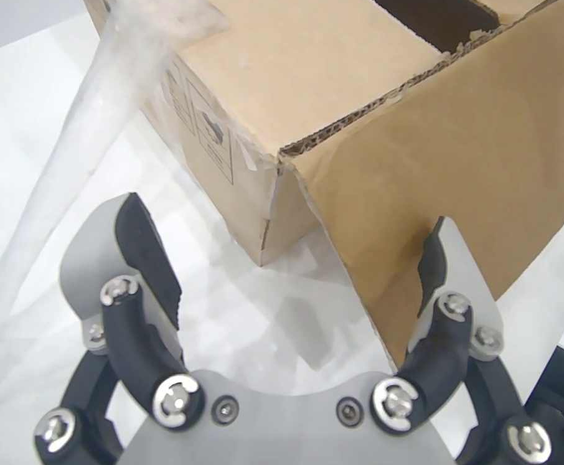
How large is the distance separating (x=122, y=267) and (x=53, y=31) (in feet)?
1.27

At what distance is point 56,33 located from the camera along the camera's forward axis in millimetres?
306

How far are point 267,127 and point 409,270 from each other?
3.50 inches

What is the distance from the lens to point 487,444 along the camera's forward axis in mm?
68

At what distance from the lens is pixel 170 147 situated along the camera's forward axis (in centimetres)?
26.4

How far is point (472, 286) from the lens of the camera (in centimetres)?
9.5

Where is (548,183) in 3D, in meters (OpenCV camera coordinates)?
(0.174, -0.031, 0.182)

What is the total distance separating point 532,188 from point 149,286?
215 mm

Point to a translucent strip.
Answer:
[85,154]

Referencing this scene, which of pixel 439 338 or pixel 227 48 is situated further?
pixel 227 48

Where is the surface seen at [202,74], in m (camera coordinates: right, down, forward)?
(-0.031, -0.062, 0.110)

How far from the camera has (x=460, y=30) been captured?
25.7 centimetres

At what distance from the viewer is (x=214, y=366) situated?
224 millimetres

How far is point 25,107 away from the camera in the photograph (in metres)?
0.27

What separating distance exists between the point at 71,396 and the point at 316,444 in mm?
64

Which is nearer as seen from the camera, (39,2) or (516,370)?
(516,370)

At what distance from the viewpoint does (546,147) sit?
174 mm

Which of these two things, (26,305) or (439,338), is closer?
(439,338)
